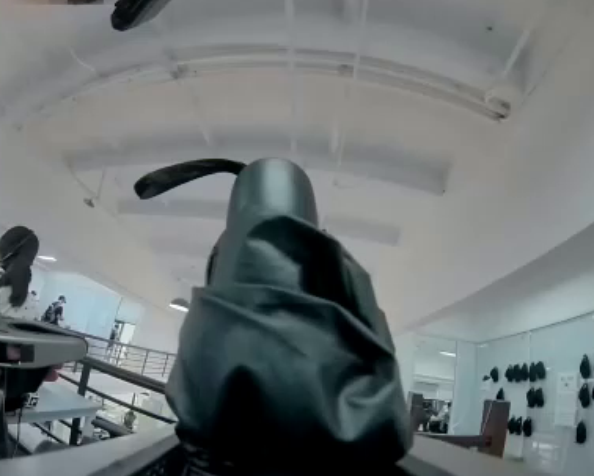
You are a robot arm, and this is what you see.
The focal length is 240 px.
depth of the spot at x=396, y=248 = 3.92 m.
the spot at x=165, y=132 distance from lens = 2.63 m.
z offset the spot at x=349, y=245 from the spot at x=434, y=201 = 1.50 m.
the spot at x=385, y=289 range from camera = 4.08 m.
shallower of the spot at x=241, y=134 and the spot at x=484, y=297 = The spot at x=484, y=297.
